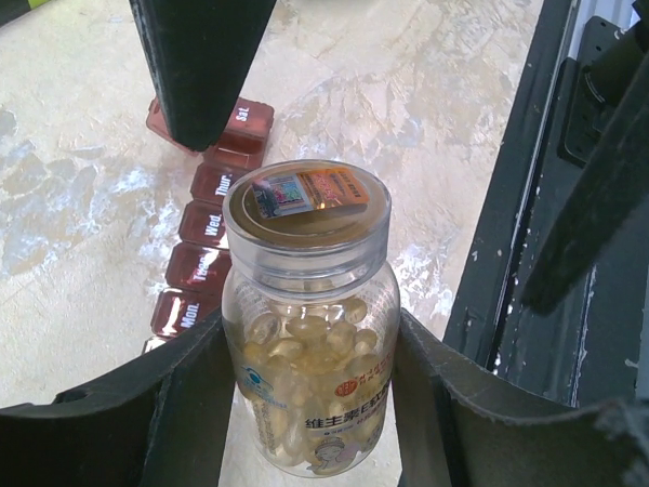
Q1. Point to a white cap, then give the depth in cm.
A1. Not in this picture.

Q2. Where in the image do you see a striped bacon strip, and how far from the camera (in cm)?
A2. Not in this picture.

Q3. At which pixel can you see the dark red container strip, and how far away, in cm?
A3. <207, 254>, 25.6 centimetres

